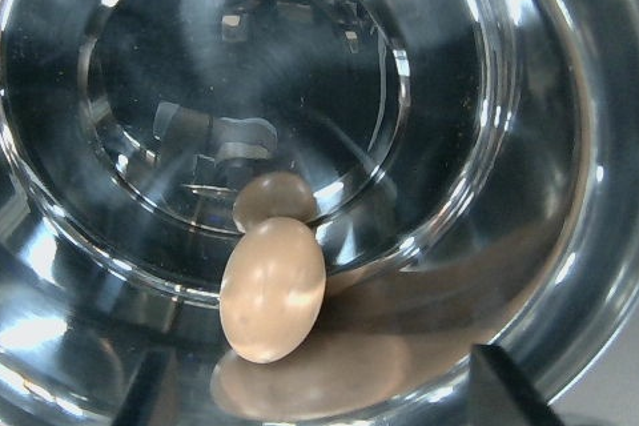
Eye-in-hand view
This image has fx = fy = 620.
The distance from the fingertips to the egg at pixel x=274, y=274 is 8.7 cm.
